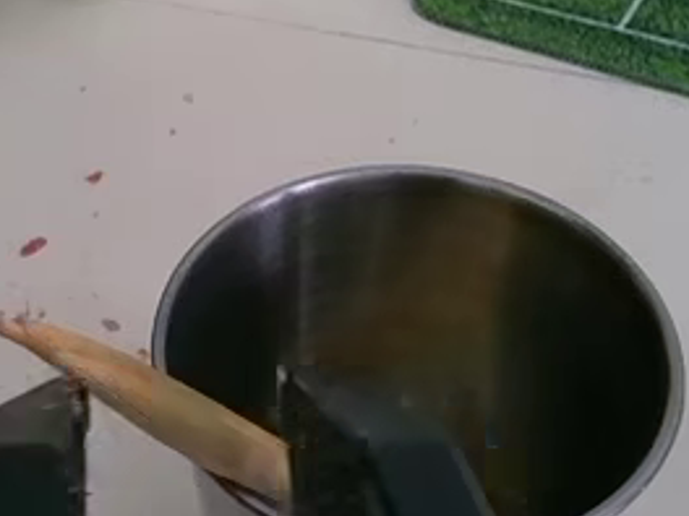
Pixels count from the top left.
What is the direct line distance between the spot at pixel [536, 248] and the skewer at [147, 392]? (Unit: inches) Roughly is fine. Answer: 3 in.
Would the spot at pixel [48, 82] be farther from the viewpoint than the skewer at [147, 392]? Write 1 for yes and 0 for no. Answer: 1
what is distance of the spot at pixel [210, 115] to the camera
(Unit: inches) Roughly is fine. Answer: 11 in.
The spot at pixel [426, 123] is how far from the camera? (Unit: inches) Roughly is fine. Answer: 12 in.
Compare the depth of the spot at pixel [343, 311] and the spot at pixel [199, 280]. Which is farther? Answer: The spot at pixel [343, 311].
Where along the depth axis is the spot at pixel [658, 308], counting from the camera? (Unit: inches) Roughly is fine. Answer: 5 in.
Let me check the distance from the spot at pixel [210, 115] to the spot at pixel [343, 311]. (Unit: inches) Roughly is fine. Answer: 5 in.
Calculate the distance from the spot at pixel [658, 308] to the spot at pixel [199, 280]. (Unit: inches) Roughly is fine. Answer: 2 in.
